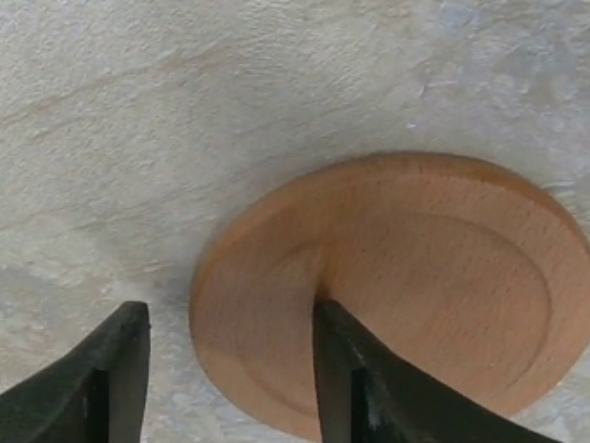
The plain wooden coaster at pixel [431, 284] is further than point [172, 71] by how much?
by 1.0 inches

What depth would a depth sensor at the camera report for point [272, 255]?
Point [272, 255] sits about 5.6 inches away.

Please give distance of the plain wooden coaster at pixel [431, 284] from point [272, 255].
Close to 1.4 inches.

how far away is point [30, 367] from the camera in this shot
That's 6.8 inches.

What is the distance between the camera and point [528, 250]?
That's 5.6 inches.

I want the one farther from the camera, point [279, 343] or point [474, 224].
Point [279, 343] is deeper.

